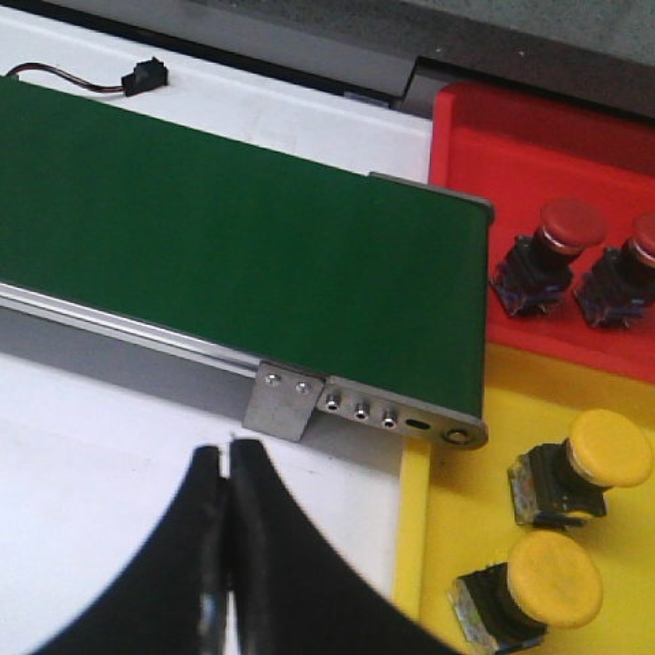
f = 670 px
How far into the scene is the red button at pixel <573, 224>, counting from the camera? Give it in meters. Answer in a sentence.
Measured from the camera, the red button at pixel <573, 224> is 0.391 meters away.
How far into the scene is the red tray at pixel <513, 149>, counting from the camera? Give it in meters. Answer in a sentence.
Measured from the camera, the red tray at pixel <513, 149> is 0.544 meters away.
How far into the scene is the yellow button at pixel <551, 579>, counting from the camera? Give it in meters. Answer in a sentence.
Measured from the camera, the yellow button at pixel <551, 579> is 0.273 meters away.
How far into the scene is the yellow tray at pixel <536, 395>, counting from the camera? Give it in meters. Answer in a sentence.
Measured from the camera, the yellow tray at pixel <536, 395> is 0.407 meters away.
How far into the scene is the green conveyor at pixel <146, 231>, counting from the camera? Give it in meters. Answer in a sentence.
Measured from the camera, the green conveyor at pixel <146, 231> is 0.366 meters away.
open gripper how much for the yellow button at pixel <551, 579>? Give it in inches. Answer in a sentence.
The real-world width of the yellow button at pixel <551, 579> is close to 1.5 inches.
